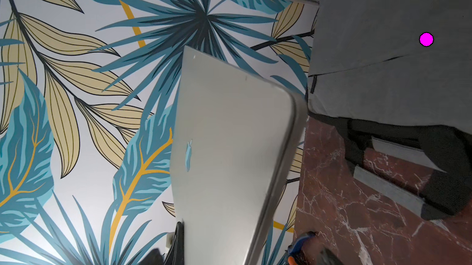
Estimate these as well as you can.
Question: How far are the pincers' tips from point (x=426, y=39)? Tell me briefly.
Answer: Point (x=426, y=39) lies roughly 241 millimetres from the fingertips.

